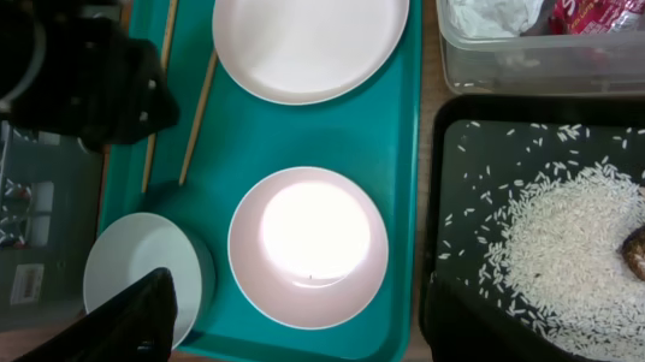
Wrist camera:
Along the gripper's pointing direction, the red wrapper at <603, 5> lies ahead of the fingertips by 24 centimetres.
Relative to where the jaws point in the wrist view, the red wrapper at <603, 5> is 5 centimetres up.
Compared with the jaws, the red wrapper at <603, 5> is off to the right.
